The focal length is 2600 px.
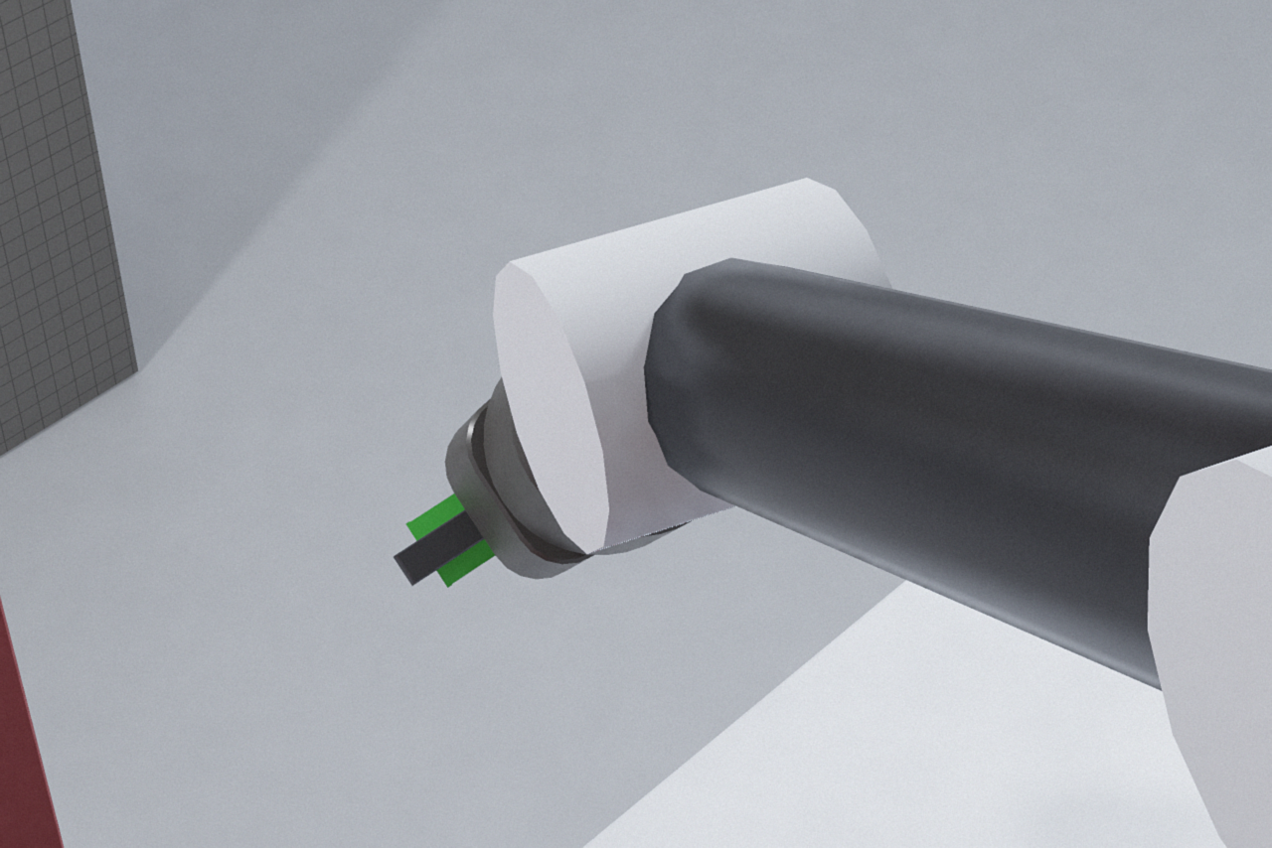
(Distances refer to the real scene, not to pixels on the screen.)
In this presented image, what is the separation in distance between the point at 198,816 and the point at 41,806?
1.592 m

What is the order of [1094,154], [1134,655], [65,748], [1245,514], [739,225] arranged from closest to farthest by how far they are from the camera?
1. [1245,514]
2. [1134,655]
3. [739,225]
4. [65,748]
5. [1094,154]

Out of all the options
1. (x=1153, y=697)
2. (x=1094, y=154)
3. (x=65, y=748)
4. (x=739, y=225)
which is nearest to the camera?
(x=739, y=225)

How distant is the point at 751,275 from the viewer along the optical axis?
56.2 centimetres

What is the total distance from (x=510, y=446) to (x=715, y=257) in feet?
0.374

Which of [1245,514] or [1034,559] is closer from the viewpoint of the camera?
[1245,514]

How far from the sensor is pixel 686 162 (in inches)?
95.57

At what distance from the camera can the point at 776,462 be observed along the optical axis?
0.509 metres

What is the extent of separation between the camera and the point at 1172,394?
0.400 metres

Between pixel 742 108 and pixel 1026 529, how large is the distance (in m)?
2.094

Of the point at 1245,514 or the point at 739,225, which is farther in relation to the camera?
the point at 739,225

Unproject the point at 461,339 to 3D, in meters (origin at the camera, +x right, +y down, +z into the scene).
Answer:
(-0.151, -0.074, 2.250)

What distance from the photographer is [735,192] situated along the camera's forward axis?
239.5cm

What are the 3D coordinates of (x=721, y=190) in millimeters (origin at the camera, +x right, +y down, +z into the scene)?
(79, -216, 2397)

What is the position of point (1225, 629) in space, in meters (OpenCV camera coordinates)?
(0.078, 0.027, 0.345)

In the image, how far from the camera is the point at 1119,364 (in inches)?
16.61

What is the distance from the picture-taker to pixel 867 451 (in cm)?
47.0

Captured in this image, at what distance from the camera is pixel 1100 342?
0.438 m

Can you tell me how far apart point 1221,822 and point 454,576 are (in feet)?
1.375

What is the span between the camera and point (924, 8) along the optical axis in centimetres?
260.7

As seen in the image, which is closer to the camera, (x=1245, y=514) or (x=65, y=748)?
(x=1245, y=514)

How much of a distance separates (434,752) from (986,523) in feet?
4.989

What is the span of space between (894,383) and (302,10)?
2.210 m
